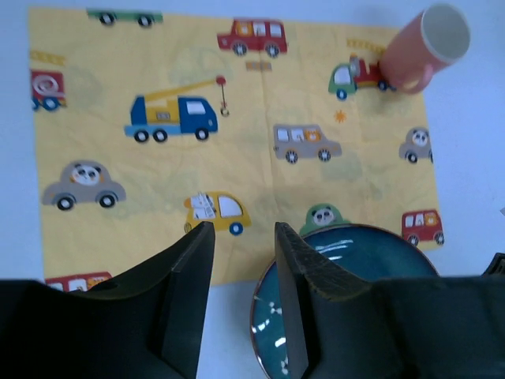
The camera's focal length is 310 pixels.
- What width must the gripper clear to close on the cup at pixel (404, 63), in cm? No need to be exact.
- 8 cm
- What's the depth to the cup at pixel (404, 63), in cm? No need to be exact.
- 43 cm
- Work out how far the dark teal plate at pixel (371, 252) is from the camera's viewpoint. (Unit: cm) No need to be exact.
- 33 cm
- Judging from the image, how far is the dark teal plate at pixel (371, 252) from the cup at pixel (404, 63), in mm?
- 282 mm
